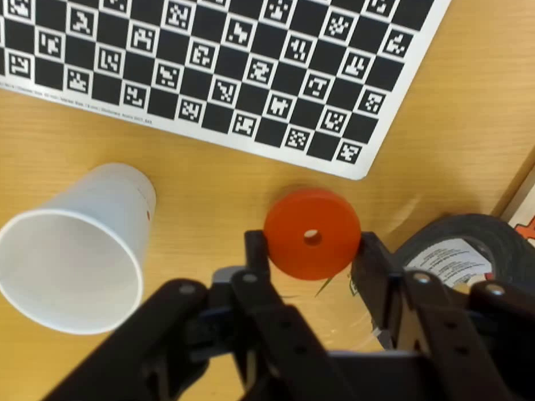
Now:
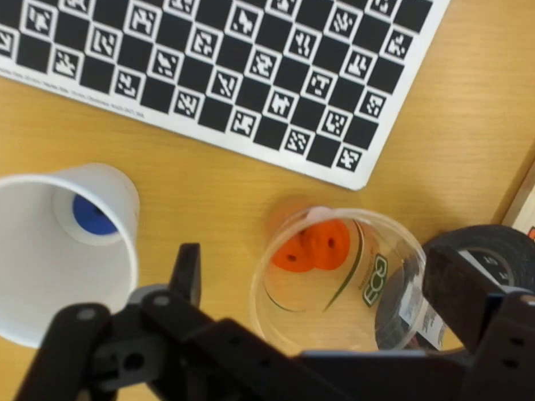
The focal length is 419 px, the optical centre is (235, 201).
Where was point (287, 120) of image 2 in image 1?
[286, 120]
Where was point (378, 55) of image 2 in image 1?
[376, 54]
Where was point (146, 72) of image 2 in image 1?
[150, 84]
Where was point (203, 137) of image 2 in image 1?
[208, 139]
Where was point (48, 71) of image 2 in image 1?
[64, 88]
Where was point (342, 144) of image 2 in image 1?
[341, 139]
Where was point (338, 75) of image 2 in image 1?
[336, 76]
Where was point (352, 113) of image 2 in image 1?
[351, 111]
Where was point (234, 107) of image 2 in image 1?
[235, 111]
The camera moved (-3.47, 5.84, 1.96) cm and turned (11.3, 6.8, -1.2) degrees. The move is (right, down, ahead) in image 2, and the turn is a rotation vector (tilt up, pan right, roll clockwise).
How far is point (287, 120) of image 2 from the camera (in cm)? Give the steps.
Same point in image 1: (286, 120)
Lens distortion: small
With the camera's turn undone = (286, 120) rotated by (-11.3, -6.8, 1.2) degrees = (236, 205)
Disparity in y = 205 − 120 = 85 px
Pixels from centre = 205 − 201 = 4 px
Depth = (focal length × move down − pixels from centre × move ahead) ÷ disparity = (419 × 5.84 − 4 × 1.96) ÷ 85 = (2446.96 − 7.84) ÷ 85 = 2439.12 ÷ 85 = 28.7 cm
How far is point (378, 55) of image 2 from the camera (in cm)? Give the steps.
Same point in image 1: (376, 54)
Lens distortion: small
With the camera's turn undone = (376, 54) rotated by (-11.3, -6.8, 1.2) degrees = (319, 147)
Disparity in y = 147 − 55 = 92 px
Pixels from centre = 147 − 201 = -54 px
Depth = (focal length × move down − pixels from centre × move ahead) ÷ disparity = (419 × 5.84 − (-54) × 1.96) ÷ 92 = (2446.96 − (-105.84)) ÷ 92 = 2552.8 ÷ 92 = 27.7 cm
